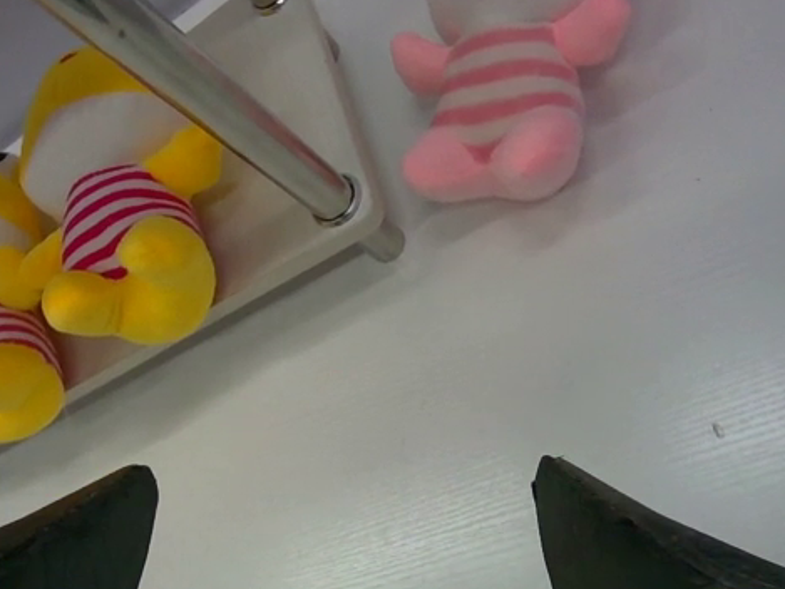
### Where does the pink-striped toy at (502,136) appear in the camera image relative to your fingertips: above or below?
In the camera image, the pink-striped toy at (502,136) is above the fingertips.

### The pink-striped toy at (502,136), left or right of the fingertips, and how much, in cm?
Estimate: 7.3 cm right.

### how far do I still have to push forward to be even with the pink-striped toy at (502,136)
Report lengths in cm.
Roughly 22.1 cm ahead of the tips.

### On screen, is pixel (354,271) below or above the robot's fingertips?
Pixel (354,271) appears above the robot's fingertips in the picture.

